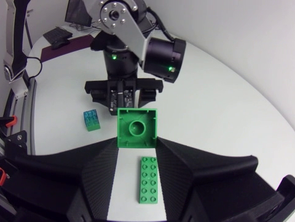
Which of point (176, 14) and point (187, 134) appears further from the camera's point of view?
point (176, 14)

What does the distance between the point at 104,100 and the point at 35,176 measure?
0.872ft

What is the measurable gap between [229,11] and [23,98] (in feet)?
3.104

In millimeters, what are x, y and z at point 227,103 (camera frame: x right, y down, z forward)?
(275, -21, 427)

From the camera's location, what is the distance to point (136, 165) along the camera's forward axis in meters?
0.272

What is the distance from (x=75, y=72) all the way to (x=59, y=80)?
2.77 inches

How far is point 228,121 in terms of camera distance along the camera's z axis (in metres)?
0.373

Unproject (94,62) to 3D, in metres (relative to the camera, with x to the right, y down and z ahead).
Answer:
(-0.222, -0.202, 0.533)

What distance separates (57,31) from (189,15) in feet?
3.384

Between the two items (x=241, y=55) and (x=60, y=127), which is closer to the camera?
(x=60, y=127)

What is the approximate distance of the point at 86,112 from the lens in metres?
0.299

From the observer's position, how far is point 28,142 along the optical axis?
0.228 m

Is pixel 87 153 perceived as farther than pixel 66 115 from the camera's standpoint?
No

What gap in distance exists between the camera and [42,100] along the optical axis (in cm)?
36.2

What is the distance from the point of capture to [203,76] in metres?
0.526

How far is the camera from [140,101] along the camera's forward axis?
298 millimetres

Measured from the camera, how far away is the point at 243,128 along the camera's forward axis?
0.359 meters

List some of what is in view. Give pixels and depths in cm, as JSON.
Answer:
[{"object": "small green brick", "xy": [136, 128], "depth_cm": 11.1}, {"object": "long green brick", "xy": [149, 179], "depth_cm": 23.6}]
